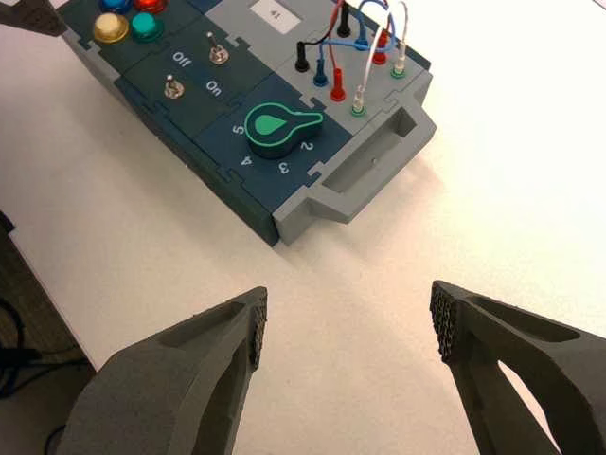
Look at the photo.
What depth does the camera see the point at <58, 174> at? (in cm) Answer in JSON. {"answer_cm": 44.6}
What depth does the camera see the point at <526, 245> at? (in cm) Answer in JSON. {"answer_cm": 39.5}
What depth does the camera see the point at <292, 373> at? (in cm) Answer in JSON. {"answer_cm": 36.8}
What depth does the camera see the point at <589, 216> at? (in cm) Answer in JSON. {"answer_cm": 40.1}
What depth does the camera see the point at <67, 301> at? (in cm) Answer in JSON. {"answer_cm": 40.2}
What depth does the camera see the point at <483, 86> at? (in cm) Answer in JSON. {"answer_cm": 45.9}
